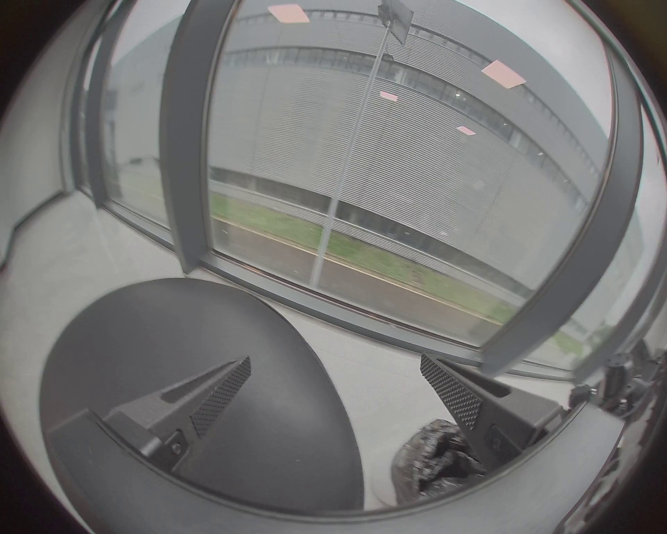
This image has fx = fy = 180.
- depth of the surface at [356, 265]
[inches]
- 24.3 inches.
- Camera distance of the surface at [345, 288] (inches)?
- 26.6 inches.
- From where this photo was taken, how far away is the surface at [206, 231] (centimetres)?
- 65.1 centimetres.
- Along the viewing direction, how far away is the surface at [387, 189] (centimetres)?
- 46.2 centimetres.
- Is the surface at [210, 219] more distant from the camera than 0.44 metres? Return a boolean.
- True
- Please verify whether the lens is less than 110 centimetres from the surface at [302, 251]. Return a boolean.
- True
